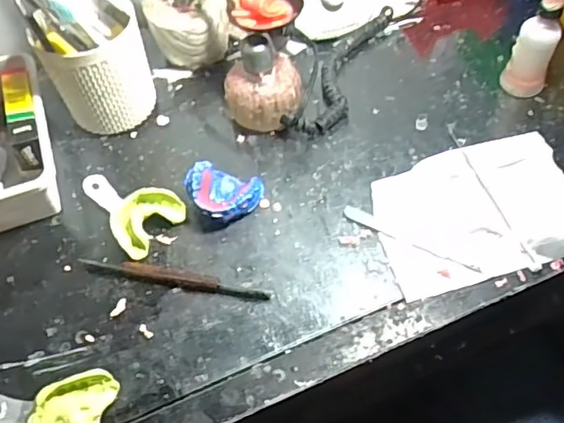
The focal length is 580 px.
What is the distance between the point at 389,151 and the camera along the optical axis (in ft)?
1.859

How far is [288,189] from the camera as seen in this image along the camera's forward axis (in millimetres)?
549

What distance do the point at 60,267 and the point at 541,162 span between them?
453 millimetres

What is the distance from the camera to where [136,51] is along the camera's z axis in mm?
567

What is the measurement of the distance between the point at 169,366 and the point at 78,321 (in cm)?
9.2

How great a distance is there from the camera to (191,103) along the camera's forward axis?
62.5 cm

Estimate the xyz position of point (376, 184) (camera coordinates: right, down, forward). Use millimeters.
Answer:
(88, -25, 537)

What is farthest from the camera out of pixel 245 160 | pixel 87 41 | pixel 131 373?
pixel 245 160

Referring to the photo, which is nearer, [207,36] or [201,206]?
[201,206]

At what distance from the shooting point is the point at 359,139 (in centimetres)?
58.0

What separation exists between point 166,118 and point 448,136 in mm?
286

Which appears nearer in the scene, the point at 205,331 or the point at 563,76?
the point at 205,331

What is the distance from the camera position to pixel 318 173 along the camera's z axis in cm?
55.8

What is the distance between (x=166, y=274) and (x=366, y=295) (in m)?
0.169

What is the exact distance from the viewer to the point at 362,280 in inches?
19.14

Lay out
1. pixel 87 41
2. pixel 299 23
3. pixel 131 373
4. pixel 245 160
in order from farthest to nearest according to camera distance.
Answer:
1. pixel 299 23
2. pixel 245 160
3. pixel 87 41
4. pixel 131 373

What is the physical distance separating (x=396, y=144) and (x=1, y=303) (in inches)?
15.30

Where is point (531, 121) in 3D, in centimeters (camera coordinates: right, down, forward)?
(24.8, -9.0, 57.5)

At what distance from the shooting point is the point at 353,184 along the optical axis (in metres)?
0.546

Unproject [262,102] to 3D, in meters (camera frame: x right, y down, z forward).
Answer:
(-0.019, -0.104, 0.561)

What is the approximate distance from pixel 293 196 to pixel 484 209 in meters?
0.172

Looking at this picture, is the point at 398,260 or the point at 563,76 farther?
the point at 563,76

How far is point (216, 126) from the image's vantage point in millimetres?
603
